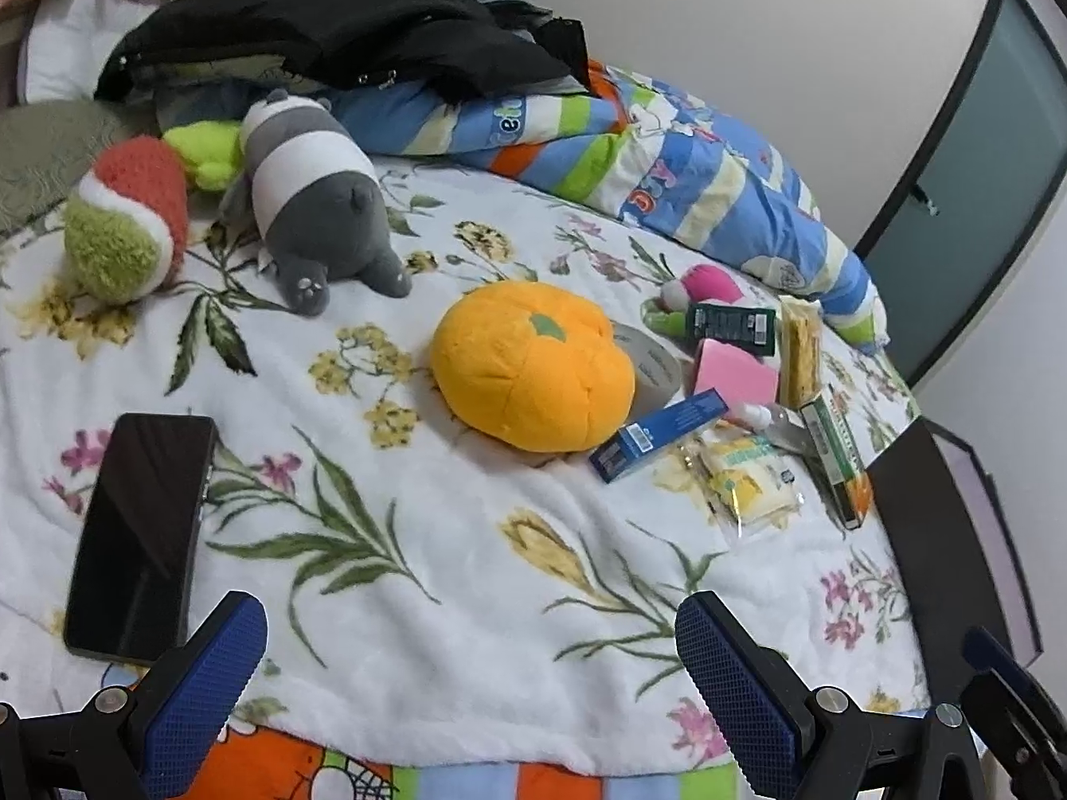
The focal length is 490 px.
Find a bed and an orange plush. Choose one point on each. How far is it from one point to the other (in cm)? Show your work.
Bed: at (445, 673), depth ≈ 23.7 cm
Orange plush: at (533, 367), depth ≈ 29.2 cm
Offset across the image ≈ 17.4 cm
Depth offset = 29.2 − 23.7 = 5.5 cm
Total distance = √(offset across the image² + depth offset²) = √(17.4² + 5.5²) = 18.2 cm
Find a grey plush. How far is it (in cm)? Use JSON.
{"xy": [318, 204], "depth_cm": 35.1}
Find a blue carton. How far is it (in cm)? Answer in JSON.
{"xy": [660, 435], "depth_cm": 34.1}
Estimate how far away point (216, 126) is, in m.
0.404
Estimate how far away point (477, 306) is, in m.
0.324
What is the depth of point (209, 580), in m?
0.234
